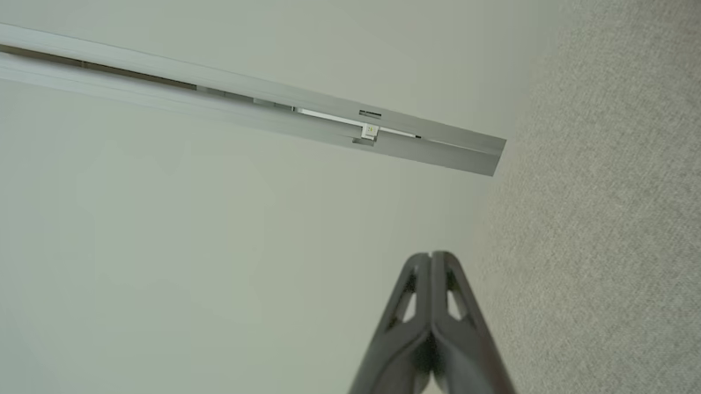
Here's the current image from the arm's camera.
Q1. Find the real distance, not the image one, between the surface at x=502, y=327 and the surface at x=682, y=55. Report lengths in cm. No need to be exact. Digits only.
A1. 21

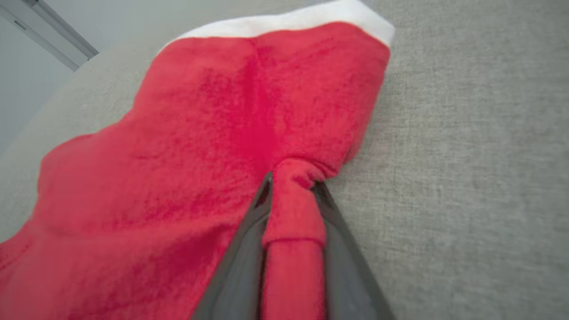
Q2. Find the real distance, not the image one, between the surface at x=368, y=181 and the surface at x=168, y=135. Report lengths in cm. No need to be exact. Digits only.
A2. 9

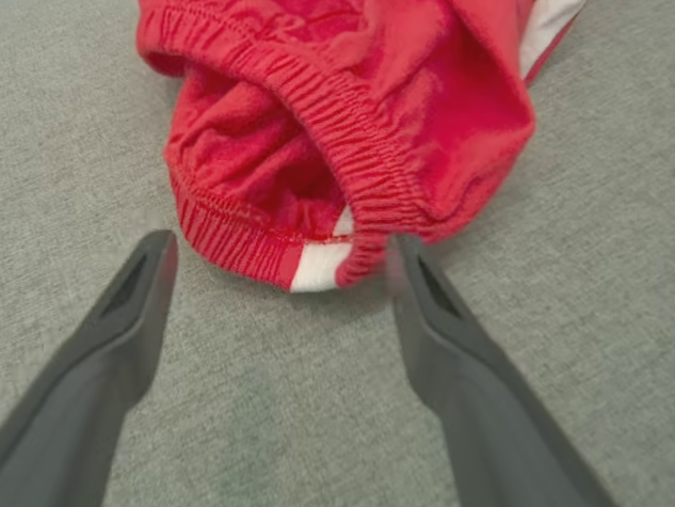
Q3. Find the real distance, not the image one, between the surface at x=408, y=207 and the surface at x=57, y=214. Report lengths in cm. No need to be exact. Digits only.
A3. 12

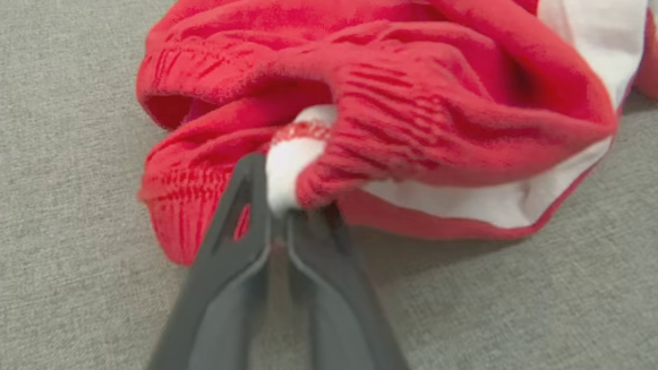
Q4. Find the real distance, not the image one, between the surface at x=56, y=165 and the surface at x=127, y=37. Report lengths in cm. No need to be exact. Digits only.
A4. 9

